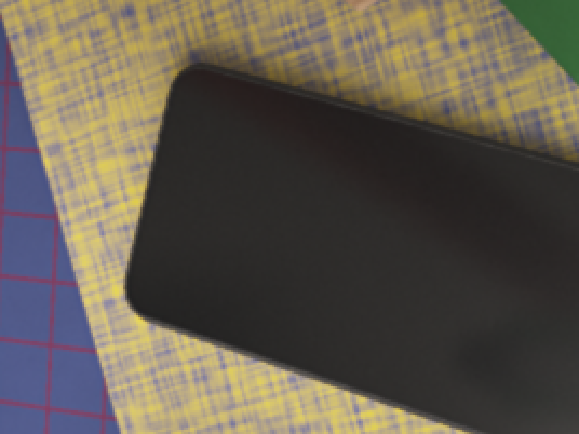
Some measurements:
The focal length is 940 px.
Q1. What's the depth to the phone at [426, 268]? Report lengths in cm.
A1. Around 25.1 cm.

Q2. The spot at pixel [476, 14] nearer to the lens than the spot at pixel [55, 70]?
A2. Yes.

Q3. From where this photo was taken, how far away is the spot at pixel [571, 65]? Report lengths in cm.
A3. Around 22.6 cm.

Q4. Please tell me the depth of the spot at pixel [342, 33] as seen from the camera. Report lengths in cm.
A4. Around 27.0 cm.

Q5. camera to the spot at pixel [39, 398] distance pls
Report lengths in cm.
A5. Around 30.8 cm.

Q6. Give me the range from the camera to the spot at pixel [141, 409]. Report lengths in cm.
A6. Around 29.3 cm.

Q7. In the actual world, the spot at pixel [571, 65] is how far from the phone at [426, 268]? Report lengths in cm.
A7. Around 6.5 cm.

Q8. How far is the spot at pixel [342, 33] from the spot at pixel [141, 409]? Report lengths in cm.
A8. Around 12.8 cm.

